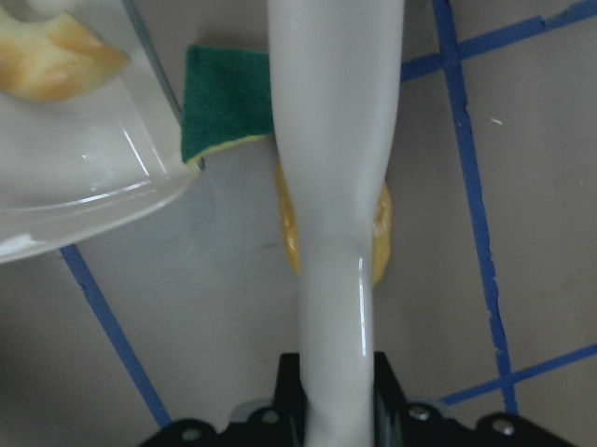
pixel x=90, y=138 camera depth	230 millimeters.
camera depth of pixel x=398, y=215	267 millimeters.
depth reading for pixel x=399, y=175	259 millimeters.
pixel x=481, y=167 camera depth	263 millimeters.
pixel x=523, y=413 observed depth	333 millimeters.
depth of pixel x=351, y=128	121 millimeters.
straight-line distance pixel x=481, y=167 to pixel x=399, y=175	52 millimeters.
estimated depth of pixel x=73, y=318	265 millimeters.
